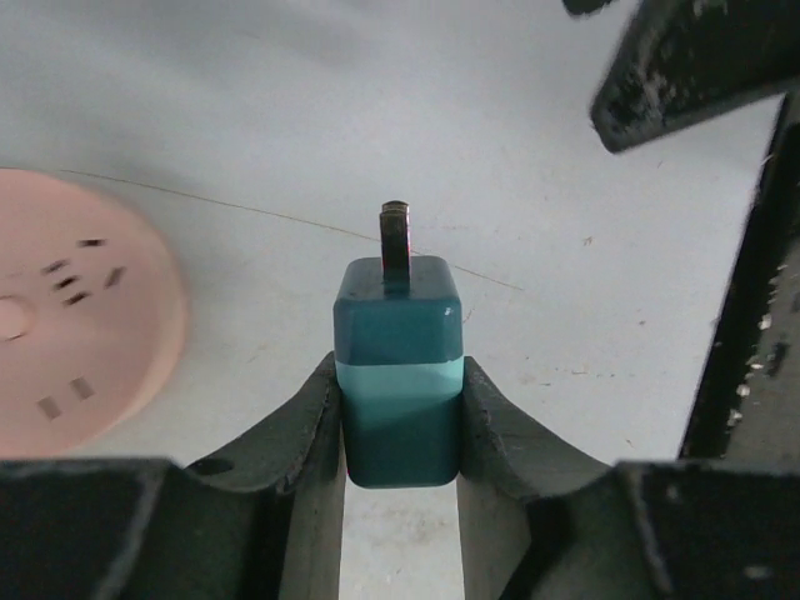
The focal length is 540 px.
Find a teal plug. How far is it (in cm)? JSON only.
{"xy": [396, 309], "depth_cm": 11.1}
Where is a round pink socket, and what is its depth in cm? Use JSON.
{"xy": [33, 293], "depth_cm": 18.0}
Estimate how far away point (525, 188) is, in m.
0.229
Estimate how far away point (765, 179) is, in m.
0.244
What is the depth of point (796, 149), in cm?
24.5
